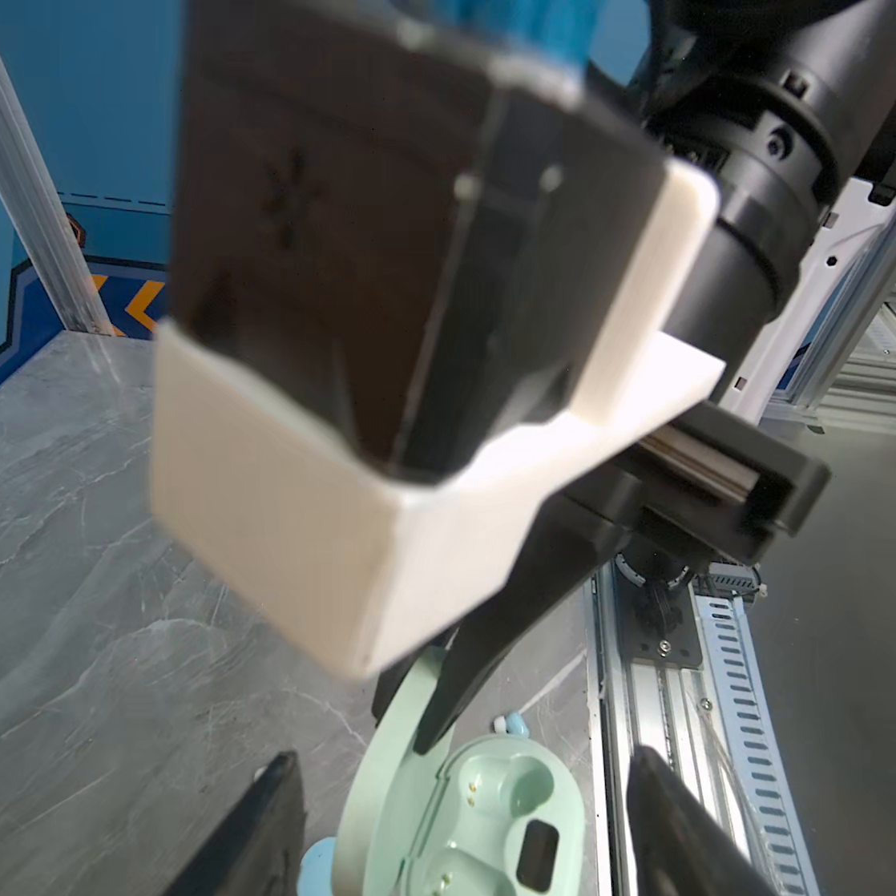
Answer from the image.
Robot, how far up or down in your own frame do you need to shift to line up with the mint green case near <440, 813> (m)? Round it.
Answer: 0.05m down
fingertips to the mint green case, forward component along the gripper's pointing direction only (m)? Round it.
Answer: 0.03m
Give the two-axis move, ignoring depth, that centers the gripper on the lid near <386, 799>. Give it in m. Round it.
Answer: 0.02m to the left, then 0.03m down
